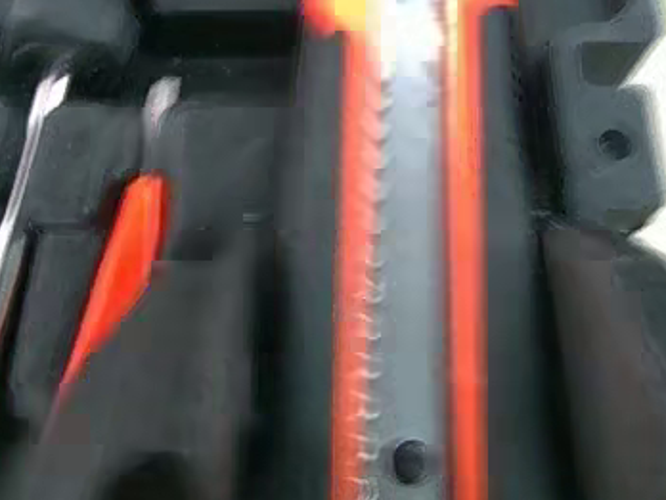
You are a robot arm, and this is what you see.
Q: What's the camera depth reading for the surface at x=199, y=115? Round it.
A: 12 cm
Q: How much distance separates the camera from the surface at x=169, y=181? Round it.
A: 12 cm
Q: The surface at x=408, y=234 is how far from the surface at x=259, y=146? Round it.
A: 4 cm
